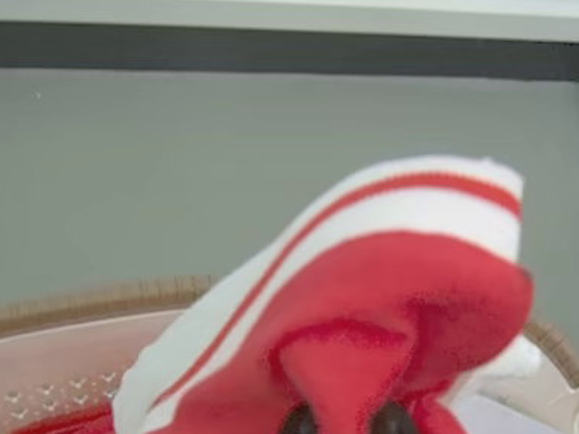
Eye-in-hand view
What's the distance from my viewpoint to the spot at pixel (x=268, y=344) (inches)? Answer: Roughly 3.8 inches
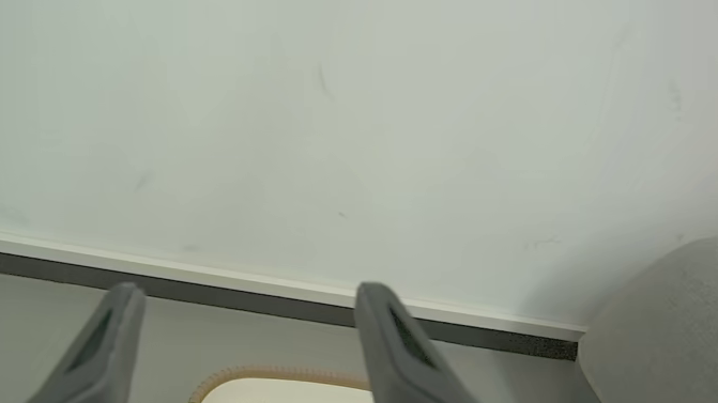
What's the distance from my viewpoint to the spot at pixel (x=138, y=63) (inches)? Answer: Roughly 23.5 inches
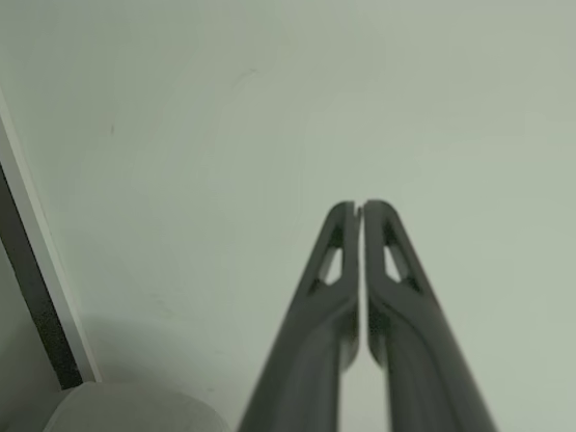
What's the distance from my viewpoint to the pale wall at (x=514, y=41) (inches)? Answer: Roughly 21.0 inches
